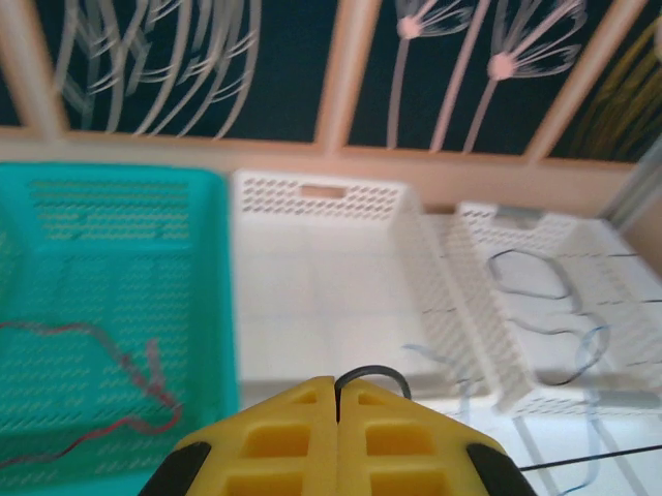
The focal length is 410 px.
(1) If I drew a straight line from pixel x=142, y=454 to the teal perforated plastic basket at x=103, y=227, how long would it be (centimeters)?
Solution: 27.7
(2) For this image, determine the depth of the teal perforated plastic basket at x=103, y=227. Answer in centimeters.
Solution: 50.1
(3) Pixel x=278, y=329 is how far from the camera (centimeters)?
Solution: 47.5
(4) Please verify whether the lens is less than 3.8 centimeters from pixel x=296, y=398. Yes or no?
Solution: No.
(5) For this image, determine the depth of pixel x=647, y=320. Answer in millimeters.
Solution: 604
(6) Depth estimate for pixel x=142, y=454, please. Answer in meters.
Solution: 0.357
